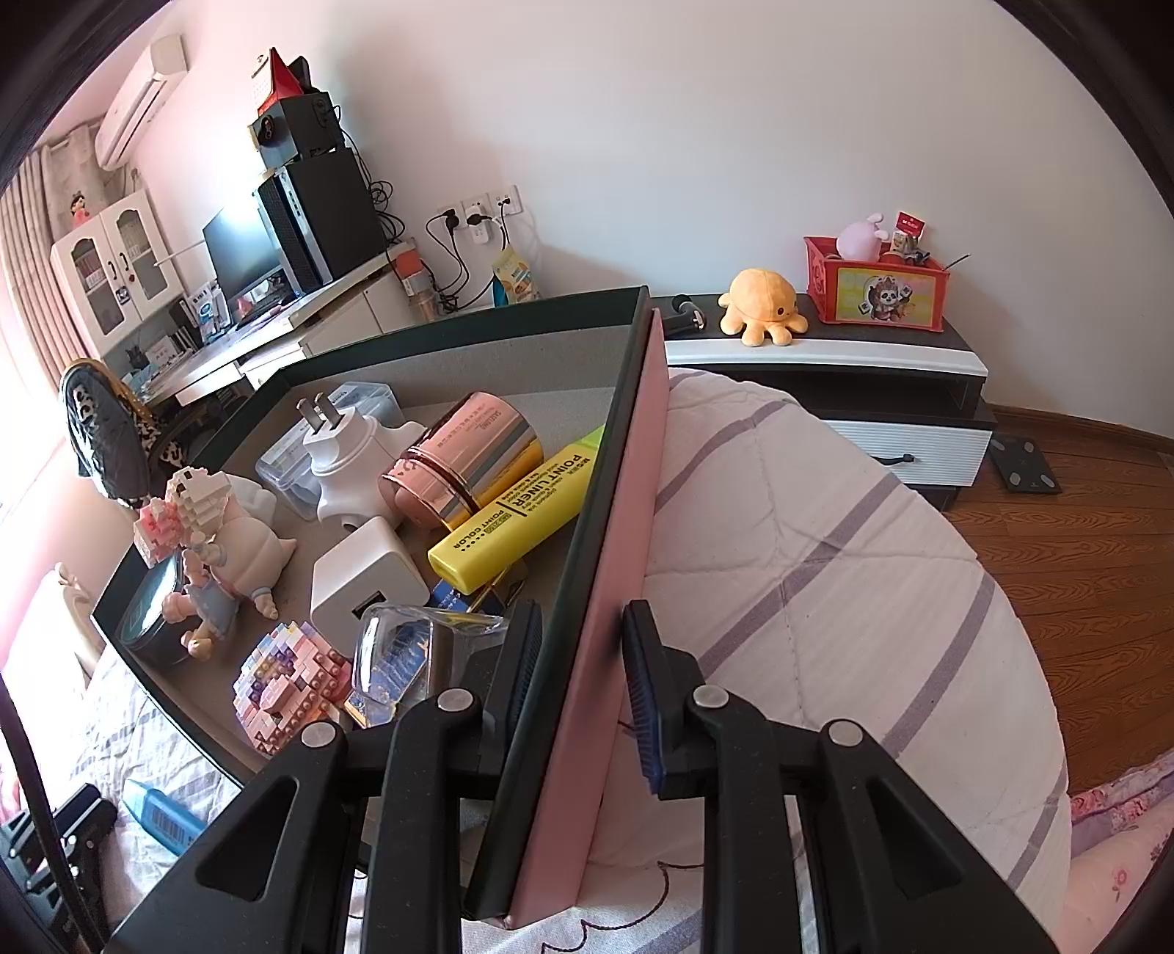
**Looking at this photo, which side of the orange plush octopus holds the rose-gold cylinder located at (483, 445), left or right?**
Left

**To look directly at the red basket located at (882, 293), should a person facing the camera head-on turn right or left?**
Left

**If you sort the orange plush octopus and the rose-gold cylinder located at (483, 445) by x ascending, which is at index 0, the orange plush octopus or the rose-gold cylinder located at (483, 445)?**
The rose-gold cylinder

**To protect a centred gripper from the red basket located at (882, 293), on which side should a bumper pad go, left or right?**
Right

